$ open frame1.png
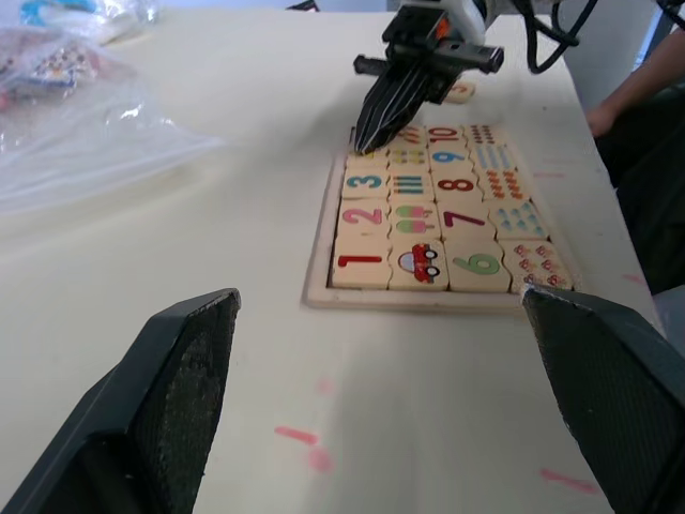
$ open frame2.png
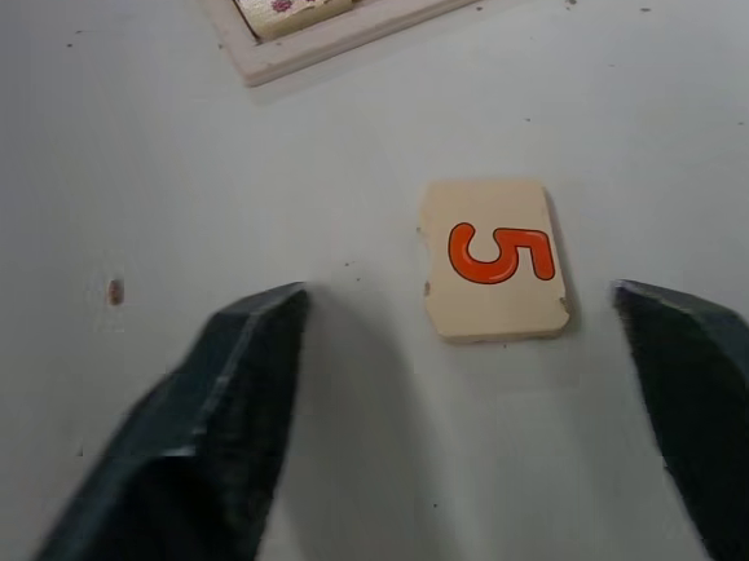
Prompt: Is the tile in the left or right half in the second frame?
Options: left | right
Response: right

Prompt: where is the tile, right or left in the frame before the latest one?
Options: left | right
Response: right

